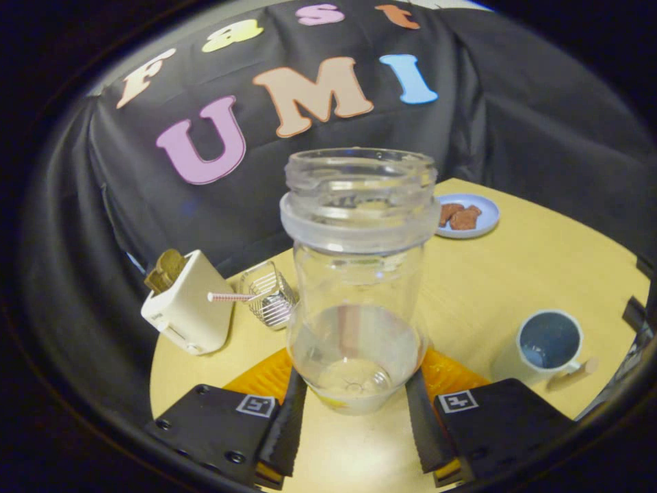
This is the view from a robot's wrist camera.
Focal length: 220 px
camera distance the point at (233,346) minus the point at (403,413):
0.188 m
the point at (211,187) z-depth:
0.646 m
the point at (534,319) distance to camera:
0.143 m
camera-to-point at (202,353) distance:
0.357 m
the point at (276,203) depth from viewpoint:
0.724 m
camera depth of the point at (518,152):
0.666 m
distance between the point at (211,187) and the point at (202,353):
0.561 m
